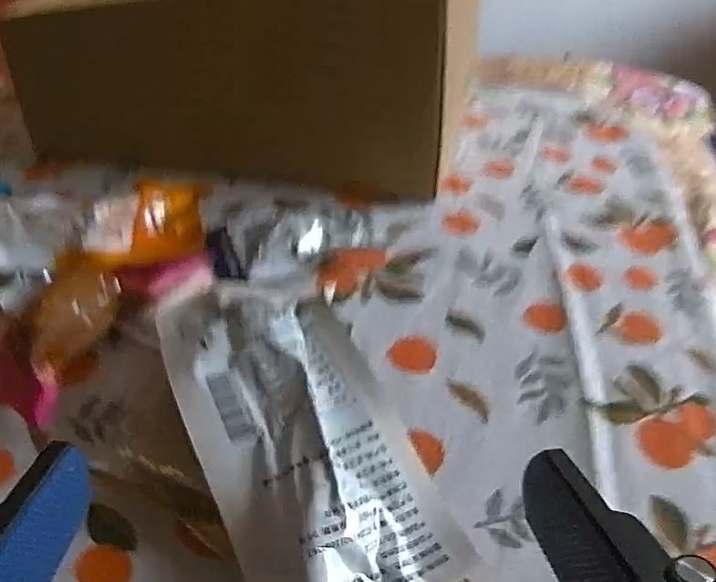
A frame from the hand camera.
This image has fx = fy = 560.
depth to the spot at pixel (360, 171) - 31.0 centimeters
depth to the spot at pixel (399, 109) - 27.8 centimeters
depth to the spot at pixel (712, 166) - 88.8 centimeters
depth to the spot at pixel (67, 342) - 20.7 centimeters
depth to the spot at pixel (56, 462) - 9.4 centimeters
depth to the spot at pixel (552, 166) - 35.1 centimeters
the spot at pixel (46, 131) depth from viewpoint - 35.3 centimeters
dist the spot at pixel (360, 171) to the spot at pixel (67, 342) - 18.1 centimeters
